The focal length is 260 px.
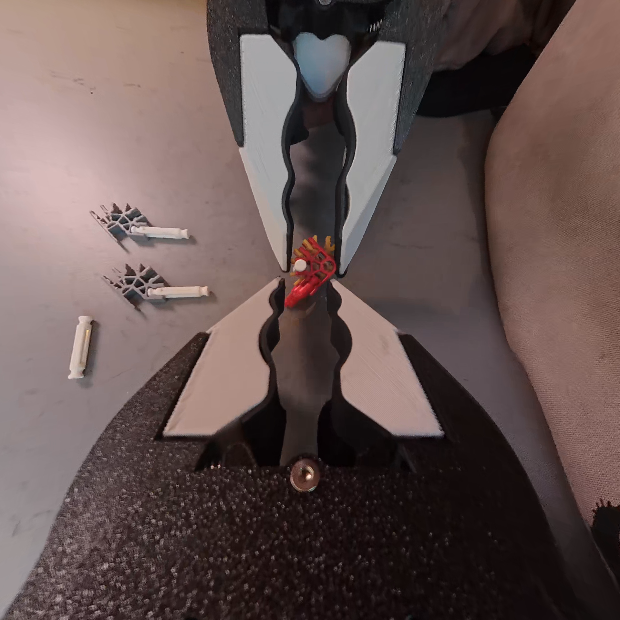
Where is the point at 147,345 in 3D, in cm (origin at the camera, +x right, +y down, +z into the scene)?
(-9.3, 2.0, 14.8)

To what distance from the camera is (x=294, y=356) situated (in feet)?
0.511

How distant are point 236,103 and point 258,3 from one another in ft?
0.116

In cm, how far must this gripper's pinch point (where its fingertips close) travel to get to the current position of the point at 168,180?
13.0

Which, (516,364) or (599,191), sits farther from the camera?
(516,364)

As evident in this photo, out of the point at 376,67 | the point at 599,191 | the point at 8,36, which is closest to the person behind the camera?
the point at 376,67

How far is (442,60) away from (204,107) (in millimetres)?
195

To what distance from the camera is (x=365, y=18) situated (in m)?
0.108

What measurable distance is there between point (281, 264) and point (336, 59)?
0.103 m

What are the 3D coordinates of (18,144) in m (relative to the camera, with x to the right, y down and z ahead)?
(-0.199, -0.113, 0.178)

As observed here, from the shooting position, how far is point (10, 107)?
0.611ft

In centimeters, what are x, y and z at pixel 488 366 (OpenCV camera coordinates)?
(11.5, 3.6, 16.7)

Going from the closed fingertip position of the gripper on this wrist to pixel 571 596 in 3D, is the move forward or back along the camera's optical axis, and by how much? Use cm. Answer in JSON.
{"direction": "back", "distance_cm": 11.1}

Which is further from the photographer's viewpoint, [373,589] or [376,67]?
[376,67]

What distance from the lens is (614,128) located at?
130 mm

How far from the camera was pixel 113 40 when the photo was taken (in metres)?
0.219

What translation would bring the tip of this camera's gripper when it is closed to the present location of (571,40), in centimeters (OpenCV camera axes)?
(15.7, -14.7, 0.3)

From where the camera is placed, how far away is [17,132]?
0.181 meters

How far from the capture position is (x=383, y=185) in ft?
0.437

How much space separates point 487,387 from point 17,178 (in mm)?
331

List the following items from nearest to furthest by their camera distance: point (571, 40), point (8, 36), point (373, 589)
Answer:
point (373, 589) < point (571, 40) < point (8, 36)

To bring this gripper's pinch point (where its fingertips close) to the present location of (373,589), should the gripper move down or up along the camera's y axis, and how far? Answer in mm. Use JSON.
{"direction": "down", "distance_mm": 56}

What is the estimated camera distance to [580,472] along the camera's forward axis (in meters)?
0.140

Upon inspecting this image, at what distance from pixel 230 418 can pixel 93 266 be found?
0.507 ft

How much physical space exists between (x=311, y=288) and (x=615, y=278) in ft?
0.493

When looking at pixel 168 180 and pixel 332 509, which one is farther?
pixel 168 180

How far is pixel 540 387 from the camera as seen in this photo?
0.158 m
